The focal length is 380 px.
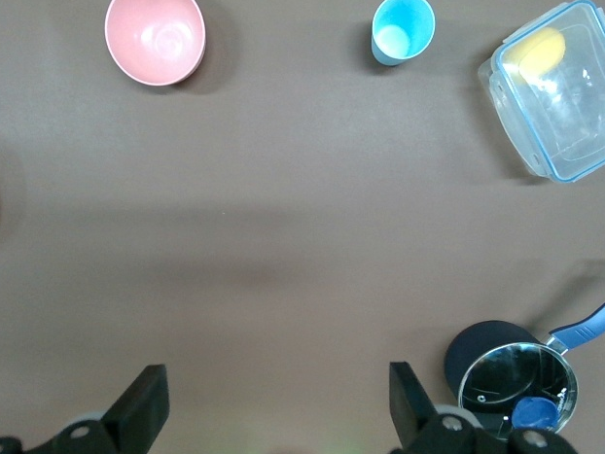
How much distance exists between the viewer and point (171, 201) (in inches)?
23.61

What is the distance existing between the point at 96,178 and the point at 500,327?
2.251ft

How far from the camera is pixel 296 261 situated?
607 mm

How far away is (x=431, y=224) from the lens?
0.586 metres

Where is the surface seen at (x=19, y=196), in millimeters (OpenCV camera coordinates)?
(-460, -49, 610)

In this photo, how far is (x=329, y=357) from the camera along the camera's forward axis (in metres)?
0.636

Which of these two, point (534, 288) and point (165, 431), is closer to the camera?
point (534, 288)

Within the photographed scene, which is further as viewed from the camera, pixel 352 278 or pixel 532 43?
pixel 352 278

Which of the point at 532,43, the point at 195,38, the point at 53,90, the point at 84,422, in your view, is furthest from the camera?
the point at 53,90

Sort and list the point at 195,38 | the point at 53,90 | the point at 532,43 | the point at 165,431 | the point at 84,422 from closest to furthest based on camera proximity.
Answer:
the point at 84,422, the point at 532,43, the point at 195,38, the point at 53,90, the point at 165,431

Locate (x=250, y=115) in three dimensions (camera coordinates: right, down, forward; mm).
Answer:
(-79, -169, 570)

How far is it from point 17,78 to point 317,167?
0.480 meters

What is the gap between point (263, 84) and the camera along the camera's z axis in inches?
22.08

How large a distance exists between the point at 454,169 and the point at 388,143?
0.357 ft

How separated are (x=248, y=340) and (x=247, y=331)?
1.6 cm

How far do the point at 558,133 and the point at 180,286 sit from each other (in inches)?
23.78

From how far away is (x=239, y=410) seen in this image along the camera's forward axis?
26.10 inches

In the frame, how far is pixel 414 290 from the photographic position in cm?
60.7

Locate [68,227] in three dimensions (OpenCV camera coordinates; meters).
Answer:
(-0.384, 0.002, 0.616)

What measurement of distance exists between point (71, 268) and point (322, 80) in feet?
1.678

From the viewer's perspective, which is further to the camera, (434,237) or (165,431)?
(165,431)

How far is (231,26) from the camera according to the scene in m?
0.548

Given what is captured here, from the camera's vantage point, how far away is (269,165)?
1.908ft
